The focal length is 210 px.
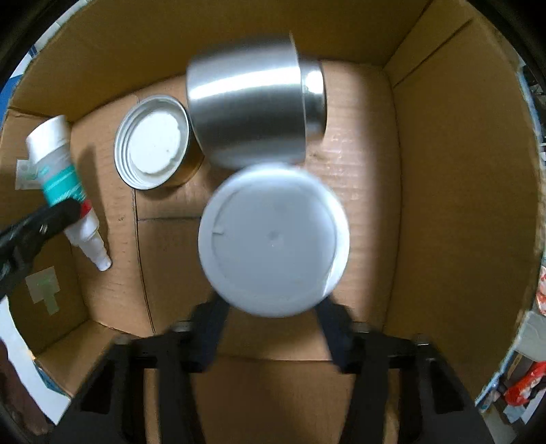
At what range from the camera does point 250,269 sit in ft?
0.309

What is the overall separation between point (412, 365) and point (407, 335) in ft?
0.263

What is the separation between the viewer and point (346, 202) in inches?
5.22

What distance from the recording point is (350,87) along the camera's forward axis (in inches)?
4.59

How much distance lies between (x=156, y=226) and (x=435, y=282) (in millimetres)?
198

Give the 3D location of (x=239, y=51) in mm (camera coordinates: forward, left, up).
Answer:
(63, 13, 75)

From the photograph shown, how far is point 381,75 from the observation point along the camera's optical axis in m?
0.110

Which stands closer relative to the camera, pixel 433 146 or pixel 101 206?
pixel 433 146

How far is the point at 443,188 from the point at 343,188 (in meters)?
0.066

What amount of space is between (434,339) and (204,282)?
16.6 centimetres

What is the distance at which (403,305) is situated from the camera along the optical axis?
131 mm

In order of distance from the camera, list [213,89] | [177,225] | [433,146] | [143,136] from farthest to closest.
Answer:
[177,225] → [143,136] → [433,146] → [213,89]

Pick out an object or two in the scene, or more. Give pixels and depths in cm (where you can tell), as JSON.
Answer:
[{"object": "steel tin", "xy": [249, 113], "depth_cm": 7.3}, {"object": "white round jar", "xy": [273, 239], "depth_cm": 9.5}, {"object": "box", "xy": [461, 171]}]

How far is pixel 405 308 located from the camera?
128 millimetres

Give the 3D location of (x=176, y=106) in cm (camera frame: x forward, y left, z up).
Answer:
(10.6, 5.9, 7.8)

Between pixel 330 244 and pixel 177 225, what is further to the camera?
pixel 177 225

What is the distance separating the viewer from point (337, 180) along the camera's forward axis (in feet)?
0.428

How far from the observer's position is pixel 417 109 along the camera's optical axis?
0.096 m
